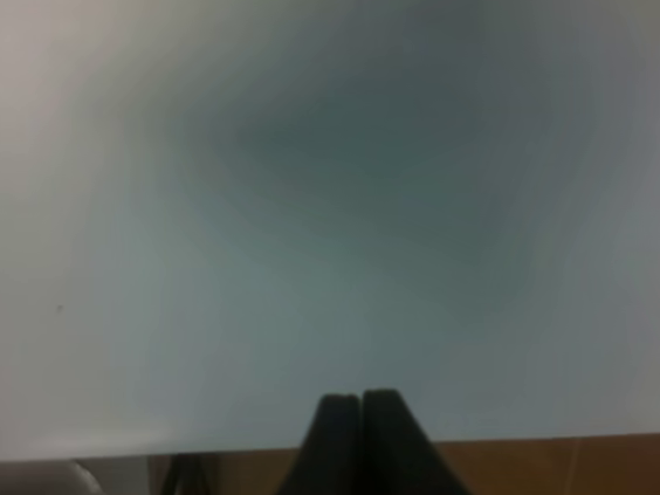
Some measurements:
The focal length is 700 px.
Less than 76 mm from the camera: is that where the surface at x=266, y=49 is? nope
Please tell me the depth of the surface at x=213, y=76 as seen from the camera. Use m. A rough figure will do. Maybe 0.18 m.
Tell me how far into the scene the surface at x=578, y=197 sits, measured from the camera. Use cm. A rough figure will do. The depth is 20 cm.
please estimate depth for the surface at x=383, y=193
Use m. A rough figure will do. About 0.20 m from the camera.
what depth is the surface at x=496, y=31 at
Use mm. The surface at x=496, y=31 sits about 185 mm away.
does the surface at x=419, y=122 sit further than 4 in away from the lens yep
